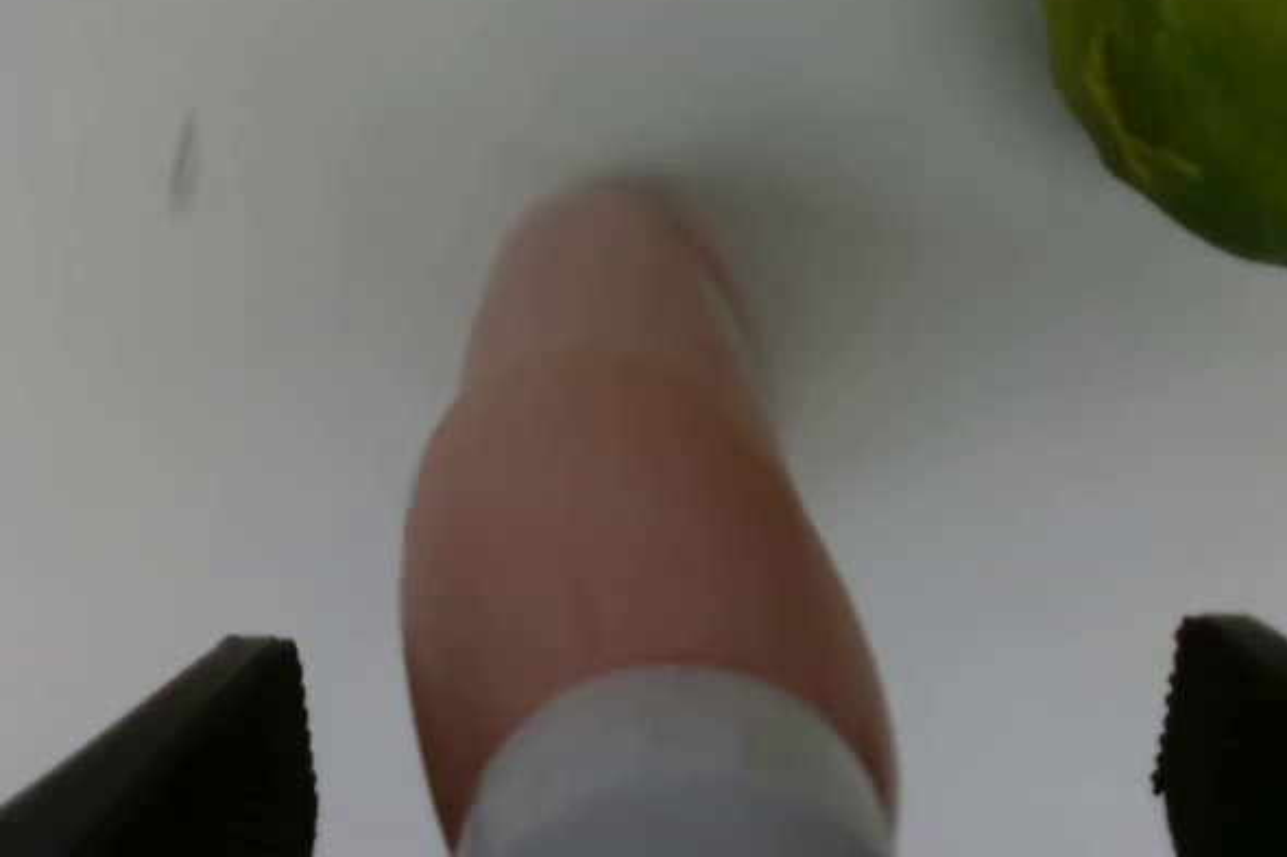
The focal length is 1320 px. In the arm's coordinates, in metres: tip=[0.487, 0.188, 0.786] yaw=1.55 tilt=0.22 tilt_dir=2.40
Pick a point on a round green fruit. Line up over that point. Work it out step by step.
Round green fruit: at (1231, 27)
Spot straight below the gripper: (679, 495)
Offset right in the picture ≈ 0.044 m
Offset up in the picture ≈ 0.058 m
Picture right, in the arm's axes = (cos(yaw), sin(yaw)) = (cos(1.55), sin(1.55)) = (0.021, 1.000)
Picture up, in the arm's axes = (-sin(yaw), cos(yaw)) = (-1.000, 0.021)
Move = offset right × picture right + offset up × picture up = 0.044 × (0.021, 1.000) + 0.058 × (-1.000, 0.021) = (-0.057, 0.045) m
Goal = tip + move = (0.487, 0.188) + (-0.057, 0.045) = (0.430, 0.233) m
Distance to move = √((-0.057)² + 0.045²) = 0.073 m
Lined up before the move (within 0.02 m)? 0.073 ≥ 0.02, so no
